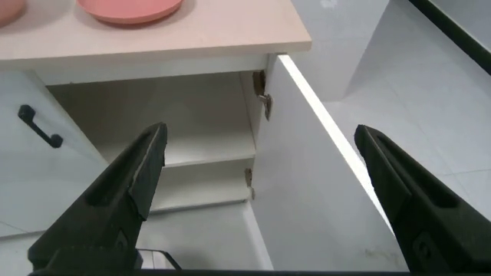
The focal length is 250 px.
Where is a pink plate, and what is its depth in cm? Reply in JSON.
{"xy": [120, 11], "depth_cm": 39.0}
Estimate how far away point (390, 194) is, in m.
0.094
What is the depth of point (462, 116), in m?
1.389
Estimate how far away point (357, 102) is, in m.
1.418
